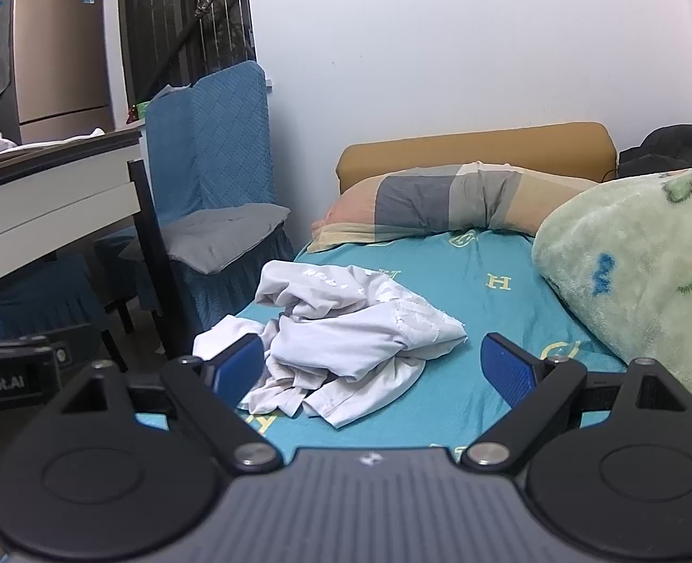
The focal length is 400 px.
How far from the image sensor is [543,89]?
3.223ft

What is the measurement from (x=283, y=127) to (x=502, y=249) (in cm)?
96.7

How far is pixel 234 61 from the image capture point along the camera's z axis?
1439mm

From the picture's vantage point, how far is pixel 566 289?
47.3 centimetres

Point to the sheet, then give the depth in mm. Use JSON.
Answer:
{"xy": [501, 298], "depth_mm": 562}

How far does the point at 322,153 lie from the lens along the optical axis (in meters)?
1.338

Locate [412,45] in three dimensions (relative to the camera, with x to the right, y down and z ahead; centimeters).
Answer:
(19.9, -72.9, 107.5)

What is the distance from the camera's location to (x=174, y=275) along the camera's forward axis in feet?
3.206

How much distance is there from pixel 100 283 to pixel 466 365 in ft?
4.763

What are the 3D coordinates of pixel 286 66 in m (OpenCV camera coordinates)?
(-0.223, -0.751, 1.255)

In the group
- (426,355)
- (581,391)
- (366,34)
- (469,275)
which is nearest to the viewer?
(581,391)

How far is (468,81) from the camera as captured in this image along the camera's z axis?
1061mm

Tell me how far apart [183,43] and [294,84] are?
68.0cm

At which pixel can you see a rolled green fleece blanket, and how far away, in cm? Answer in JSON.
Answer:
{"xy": [689, 276], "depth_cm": 27.6}

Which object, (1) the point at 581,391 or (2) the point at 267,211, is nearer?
(1) the point at 581,391

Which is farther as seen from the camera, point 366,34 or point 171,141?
point 171,141

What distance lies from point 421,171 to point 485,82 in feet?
1.405

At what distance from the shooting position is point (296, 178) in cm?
141.4

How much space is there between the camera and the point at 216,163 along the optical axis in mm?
1294
